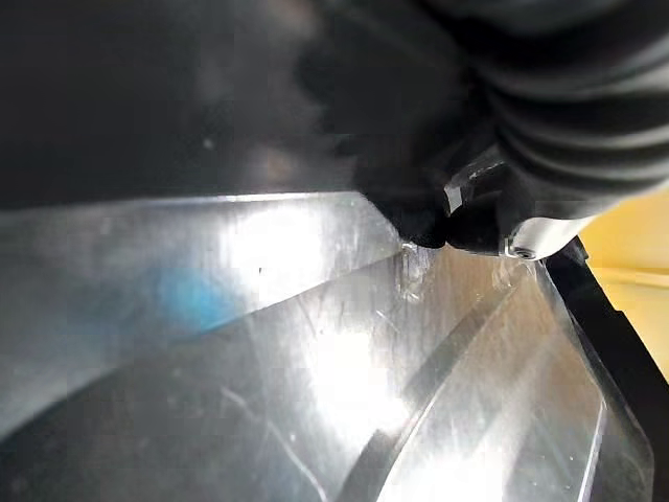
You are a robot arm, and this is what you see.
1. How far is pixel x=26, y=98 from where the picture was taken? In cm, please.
3.4
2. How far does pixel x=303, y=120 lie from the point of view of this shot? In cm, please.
5.0
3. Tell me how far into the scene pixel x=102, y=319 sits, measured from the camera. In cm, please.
4.7
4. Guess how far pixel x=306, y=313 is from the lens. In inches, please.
2.8
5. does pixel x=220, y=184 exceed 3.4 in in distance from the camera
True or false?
False.
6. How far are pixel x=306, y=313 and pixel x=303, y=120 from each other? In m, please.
0.040
